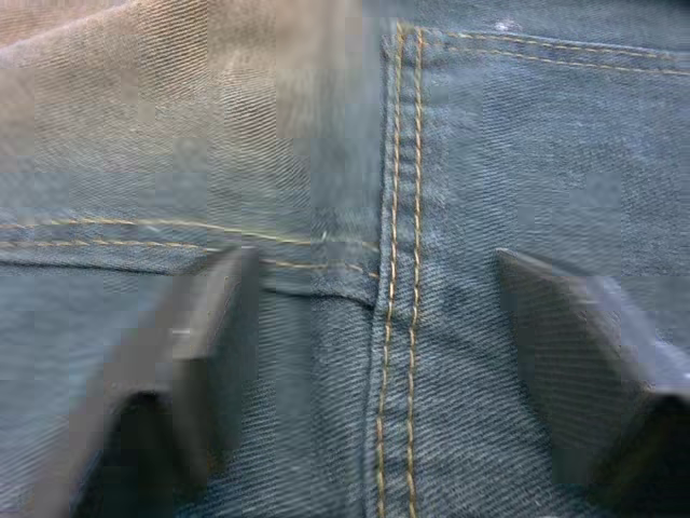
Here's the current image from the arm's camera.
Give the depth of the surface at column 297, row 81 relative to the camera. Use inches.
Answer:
4.8 inches
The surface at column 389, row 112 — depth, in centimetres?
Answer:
12.0 centimetres
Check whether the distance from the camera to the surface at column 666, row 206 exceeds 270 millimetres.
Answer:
no
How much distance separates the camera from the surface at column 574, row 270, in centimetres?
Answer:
8.1 centimetres
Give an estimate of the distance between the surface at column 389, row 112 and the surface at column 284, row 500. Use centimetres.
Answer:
9.9 centimetres
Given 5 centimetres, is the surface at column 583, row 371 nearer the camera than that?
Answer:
no
